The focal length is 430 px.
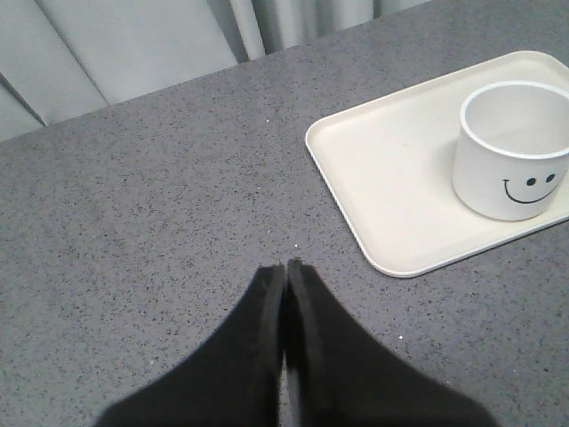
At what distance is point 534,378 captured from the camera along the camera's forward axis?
12.13 inches

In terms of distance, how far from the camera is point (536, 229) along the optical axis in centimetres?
37.5

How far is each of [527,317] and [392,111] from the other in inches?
10.26

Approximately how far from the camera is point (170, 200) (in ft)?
1.57

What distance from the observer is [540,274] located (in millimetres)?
355

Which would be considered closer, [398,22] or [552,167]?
[552,167]

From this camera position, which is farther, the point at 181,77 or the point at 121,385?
the point at 181,77

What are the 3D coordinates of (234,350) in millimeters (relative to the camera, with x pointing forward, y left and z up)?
(73, 8, -26)

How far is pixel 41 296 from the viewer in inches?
16.69

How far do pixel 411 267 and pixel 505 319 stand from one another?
3.12 inches

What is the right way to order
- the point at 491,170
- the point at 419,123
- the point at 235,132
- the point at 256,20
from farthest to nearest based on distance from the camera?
1. the point at 256,20
2. the point at 235,132
3. the point at 419,123
4. the point at 491,170

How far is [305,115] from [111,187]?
243mm

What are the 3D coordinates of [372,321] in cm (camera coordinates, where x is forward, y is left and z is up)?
(35.4, -7.1, -10.3)

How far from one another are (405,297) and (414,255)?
0.04m

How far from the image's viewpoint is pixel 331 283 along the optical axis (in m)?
0.38

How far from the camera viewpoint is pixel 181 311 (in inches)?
15.31

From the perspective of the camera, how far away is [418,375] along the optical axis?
65 mm

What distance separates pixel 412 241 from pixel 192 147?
28.2cm

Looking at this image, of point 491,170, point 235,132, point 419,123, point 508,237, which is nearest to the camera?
point 491,170

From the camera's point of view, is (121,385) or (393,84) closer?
(121,385)

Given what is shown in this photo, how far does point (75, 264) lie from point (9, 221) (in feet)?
0.40

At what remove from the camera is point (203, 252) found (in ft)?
1.40

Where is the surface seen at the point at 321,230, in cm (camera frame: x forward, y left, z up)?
(41.9, -3.5, -3.6)
